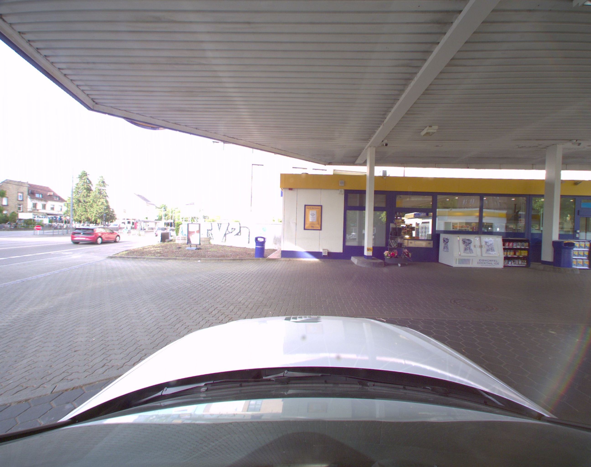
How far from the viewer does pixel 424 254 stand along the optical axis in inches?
364

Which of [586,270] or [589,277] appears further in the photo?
[586,270]

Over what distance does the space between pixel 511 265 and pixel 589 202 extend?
654 centimetres

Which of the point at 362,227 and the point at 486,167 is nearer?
the point at 362,227

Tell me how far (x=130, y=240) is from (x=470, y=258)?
3081 centimetres

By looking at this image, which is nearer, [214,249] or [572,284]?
[572,284]

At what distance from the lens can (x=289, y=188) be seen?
30.5 ft

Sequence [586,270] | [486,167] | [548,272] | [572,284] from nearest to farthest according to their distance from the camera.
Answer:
[572,284] < [548,272] < [586,270] < [486,167]

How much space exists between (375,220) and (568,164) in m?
9.93

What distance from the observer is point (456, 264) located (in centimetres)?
827

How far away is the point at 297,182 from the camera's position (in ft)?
30.5

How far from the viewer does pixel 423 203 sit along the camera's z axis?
12558 mm

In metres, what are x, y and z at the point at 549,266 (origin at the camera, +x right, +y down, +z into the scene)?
(8.93, 1.20, 7.90)

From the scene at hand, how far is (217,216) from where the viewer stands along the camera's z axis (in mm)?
37055

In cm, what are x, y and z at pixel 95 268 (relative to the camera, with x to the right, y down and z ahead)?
(-793, 140, 860)

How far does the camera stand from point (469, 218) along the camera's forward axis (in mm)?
13783

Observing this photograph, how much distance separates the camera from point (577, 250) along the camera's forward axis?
8.57 meters

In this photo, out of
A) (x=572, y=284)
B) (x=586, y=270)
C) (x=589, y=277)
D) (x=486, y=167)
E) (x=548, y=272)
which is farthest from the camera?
(x=486, y=167)

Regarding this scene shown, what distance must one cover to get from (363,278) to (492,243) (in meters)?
5.74

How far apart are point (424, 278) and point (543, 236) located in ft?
20.0

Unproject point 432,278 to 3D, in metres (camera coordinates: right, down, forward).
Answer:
(3.86, 1.34, 6.43)

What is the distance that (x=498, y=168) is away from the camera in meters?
10.6

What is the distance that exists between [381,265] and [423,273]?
4.36ft
